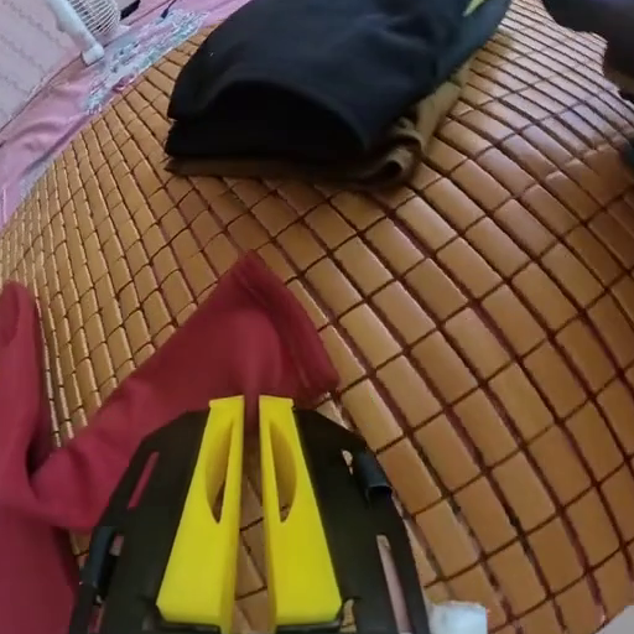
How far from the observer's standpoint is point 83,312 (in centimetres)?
28.8

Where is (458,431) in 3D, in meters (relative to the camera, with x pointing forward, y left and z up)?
(0.163, -0.072, -0.053)

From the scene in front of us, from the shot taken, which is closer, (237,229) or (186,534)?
(186,534)

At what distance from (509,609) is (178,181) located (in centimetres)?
39.6

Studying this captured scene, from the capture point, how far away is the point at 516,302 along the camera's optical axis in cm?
17.6

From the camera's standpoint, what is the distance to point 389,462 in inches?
6.60

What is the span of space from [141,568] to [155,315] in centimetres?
22.8

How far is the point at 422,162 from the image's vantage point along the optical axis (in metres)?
0.225

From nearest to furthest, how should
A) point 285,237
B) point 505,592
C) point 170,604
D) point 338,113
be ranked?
point 170,604 → point 505,592 → point 338,113 → point 285,237

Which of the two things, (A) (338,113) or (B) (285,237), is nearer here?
(A) (338,113)

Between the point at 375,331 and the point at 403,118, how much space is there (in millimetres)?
141

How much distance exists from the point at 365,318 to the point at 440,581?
14.4 centimetres

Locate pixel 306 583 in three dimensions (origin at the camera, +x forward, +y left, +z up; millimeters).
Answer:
(53, 0, -50)

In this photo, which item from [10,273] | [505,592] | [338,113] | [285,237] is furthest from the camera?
[10,273]

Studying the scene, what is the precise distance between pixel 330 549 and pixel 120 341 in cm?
25.6

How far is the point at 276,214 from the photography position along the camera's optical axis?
0.246 metres

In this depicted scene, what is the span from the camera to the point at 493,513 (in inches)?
5.63

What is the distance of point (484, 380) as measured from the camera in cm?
16.8

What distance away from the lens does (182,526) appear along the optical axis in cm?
6.1

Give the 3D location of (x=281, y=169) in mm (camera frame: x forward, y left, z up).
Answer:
(252, 22, 110)

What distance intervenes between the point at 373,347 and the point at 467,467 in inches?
3.12

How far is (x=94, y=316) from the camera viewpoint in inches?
11.01

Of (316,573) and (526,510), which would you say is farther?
(526,510)
